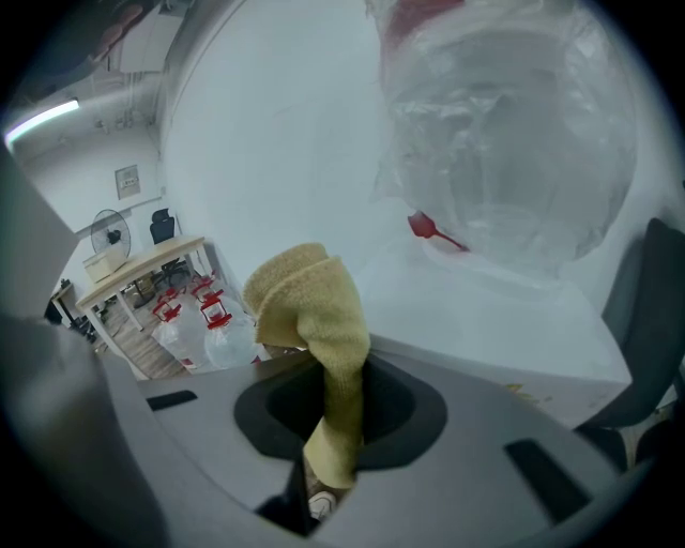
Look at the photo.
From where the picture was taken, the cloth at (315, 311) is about 8.3 cm away.
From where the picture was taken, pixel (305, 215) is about 43.8 cm away.
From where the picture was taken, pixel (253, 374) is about 6.4 cm away.
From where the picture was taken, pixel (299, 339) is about 9.3 cm away.
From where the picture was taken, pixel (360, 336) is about 8.6 cm away.
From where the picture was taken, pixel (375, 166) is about 28.6 cm away.
